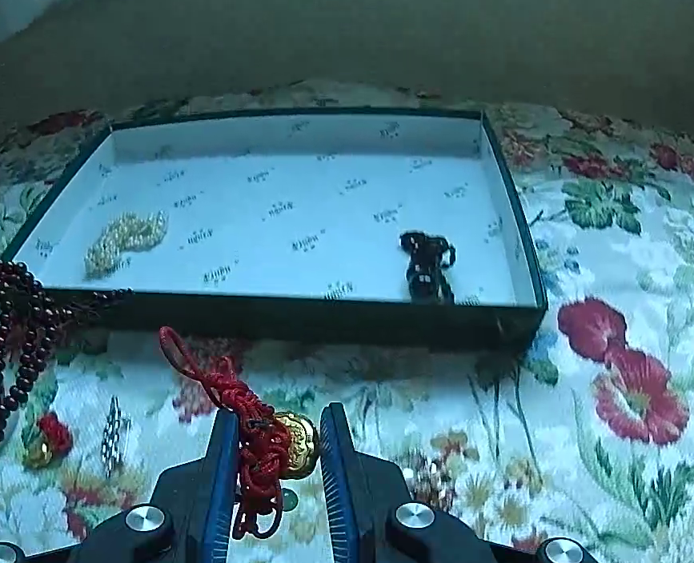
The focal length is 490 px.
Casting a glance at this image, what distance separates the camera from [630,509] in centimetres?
18.3

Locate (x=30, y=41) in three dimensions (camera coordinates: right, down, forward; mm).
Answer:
(-440, -356, 536)

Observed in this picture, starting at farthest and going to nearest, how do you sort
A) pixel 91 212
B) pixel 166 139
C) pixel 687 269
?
pixel 166 139
pixel 91 212
pixel 687 269

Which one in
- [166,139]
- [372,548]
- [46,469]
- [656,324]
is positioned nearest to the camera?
[372,548]

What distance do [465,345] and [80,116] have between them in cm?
57.0

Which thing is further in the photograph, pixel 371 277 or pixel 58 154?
pixel 58 154

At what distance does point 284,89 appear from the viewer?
0.51m

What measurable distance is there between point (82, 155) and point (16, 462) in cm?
26.5

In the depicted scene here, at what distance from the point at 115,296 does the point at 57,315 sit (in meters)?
0.09

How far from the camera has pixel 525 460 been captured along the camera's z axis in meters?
0.21

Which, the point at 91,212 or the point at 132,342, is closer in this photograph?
the point at 132,342

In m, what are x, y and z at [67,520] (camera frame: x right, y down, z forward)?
(-0.128, 0.113, 0.183)

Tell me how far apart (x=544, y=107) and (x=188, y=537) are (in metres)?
0.56

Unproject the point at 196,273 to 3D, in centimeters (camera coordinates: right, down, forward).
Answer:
(-9.4, -0.5, 29.8)

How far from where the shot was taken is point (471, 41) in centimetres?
53.5

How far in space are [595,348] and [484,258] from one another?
0.293ft

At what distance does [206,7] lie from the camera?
52.0cm

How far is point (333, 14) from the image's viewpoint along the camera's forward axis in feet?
1.73

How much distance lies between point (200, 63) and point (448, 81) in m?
0.32

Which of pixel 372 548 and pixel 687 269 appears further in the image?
pixel 687 269

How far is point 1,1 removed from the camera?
32.6 cm

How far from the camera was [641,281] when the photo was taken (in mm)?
285

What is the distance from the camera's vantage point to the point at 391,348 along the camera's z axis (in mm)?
255
